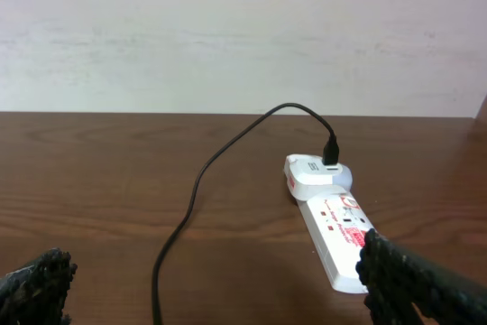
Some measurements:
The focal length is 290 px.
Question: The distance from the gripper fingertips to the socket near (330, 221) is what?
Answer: 0.259 meters

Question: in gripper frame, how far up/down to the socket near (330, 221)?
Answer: 0.118 meters down

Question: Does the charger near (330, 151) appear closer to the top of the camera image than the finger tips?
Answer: yes

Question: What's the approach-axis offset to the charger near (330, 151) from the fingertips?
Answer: 0.245 meters

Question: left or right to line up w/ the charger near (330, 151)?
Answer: right

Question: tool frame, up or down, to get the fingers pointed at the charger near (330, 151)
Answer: down

